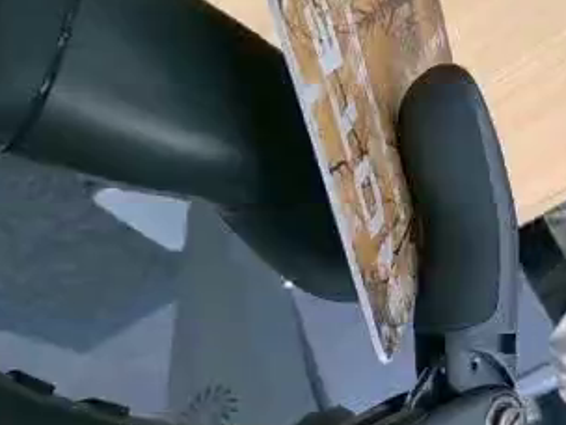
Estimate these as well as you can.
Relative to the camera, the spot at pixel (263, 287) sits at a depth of 57 inches.
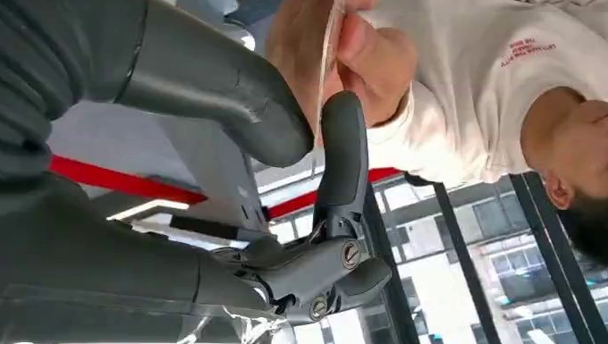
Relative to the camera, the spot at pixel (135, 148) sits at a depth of 102 inches.
